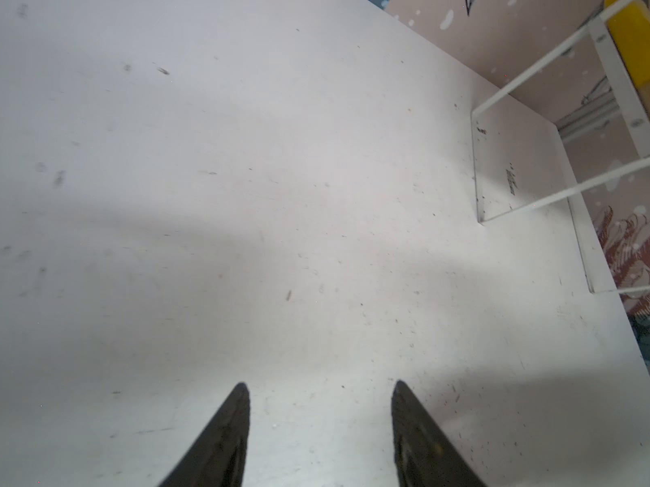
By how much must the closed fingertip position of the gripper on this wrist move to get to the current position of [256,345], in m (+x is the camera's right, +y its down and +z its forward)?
(-0.044, 0.016, 0.092)

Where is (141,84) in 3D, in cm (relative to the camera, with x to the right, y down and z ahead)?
(-13.7, -11.1, 20.0)

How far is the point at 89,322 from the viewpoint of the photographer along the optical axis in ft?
0.484

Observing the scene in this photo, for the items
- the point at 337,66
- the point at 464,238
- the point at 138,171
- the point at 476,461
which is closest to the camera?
the point at 138,171

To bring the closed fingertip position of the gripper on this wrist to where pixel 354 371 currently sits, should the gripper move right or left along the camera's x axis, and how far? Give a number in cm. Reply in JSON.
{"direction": "right", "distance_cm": 2.6}

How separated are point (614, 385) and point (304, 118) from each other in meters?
0.566

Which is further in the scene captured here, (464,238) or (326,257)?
(464,238)

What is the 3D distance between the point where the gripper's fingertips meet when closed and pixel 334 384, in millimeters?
122

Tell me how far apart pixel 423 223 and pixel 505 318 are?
0.152 metres

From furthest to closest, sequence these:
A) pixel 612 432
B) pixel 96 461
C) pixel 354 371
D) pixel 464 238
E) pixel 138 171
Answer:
pixel 612 432
pixel 464 238
pixel 354 371
pixel 138 171
pixel 96 461

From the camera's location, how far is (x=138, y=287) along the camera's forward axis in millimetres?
163

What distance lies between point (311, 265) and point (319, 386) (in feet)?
0.278

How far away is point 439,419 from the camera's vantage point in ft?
0.801

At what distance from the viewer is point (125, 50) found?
7.94 inches

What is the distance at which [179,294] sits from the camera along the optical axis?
17.3cm

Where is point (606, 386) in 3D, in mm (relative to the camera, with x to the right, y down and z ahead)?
(403, 191, 405)

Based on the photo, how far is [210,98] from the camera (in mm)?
225

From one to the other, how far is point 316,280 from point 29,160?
19.4 cm

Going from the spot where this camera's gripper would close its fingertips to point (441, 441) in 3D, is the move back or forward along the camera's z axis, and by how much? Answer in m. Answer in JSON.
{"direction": "back", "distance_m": 0.026}

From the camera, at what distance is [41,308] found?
14.0cm

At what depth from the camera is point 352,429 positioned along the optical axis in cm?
20.3

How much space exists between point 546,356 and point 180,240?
0.434 meters

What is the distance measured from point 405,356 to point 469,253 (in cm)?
16.2

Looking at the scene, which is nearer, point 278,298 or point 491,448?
point 278,298

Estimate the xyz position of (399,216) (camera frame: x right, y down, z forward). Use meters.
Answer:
(0.080, -0.028, 0.297)

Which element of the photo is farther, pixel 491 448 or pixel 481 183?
pixel 481 183

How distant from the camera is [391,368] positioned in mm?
235
